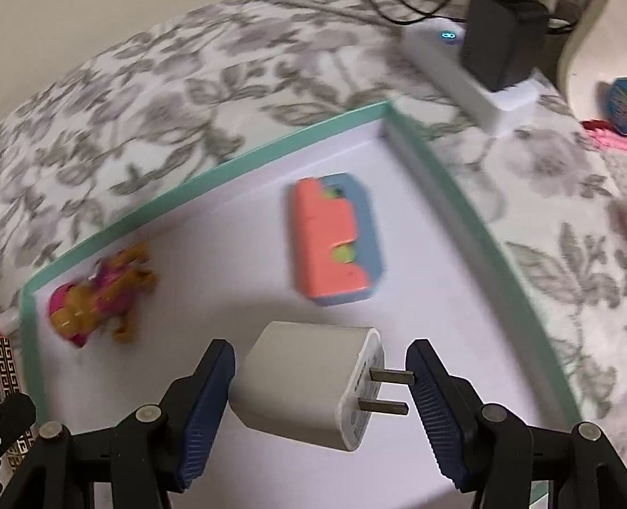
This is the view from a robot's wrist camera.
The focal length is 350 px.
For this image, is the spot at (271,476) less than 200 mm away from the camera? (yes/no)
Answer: yes
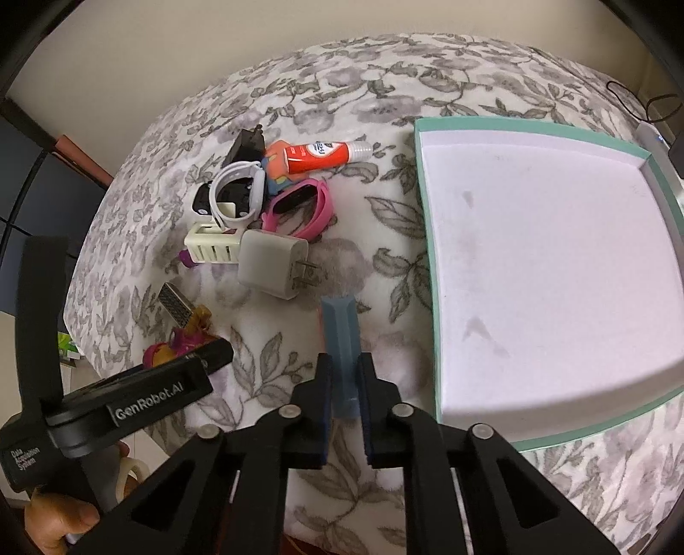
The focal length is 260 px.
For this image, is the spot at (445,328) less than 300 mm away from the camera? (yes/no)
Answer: yes
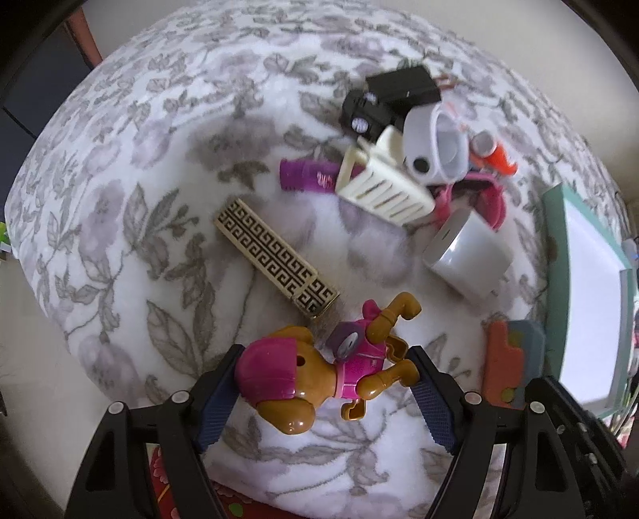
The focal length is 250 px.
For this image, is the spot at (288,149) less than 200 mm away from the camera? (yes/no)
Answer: yes
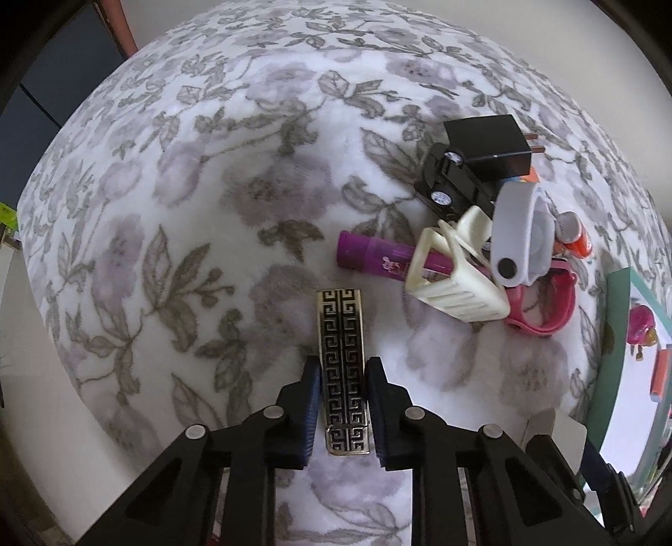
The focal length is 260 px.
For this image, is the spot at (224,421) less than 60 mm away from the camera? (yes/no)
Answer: no
